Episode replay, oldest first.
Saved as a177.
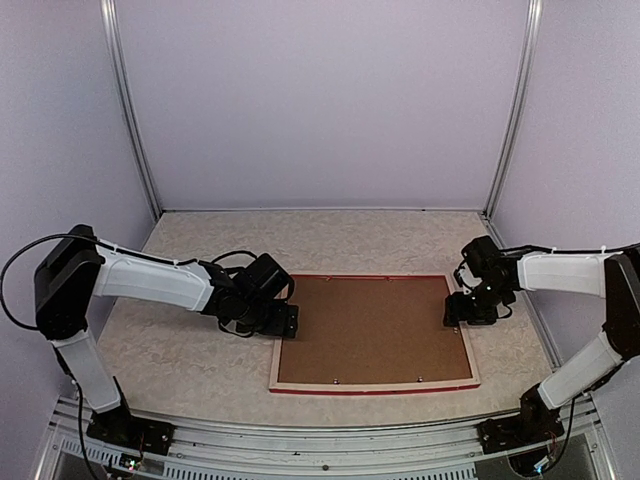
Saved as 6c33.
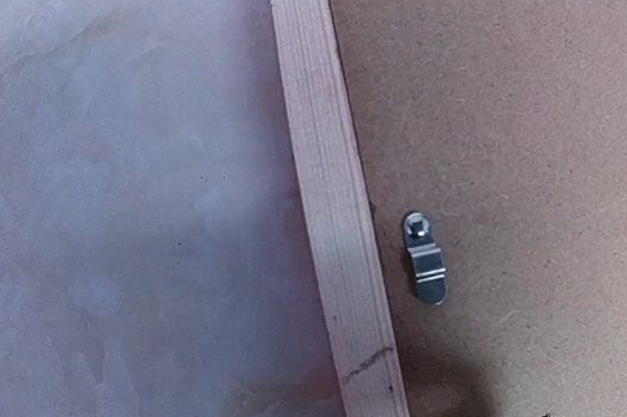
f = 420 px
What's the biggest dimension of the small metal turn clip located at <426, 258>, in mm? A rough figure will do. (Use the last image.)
26 mm
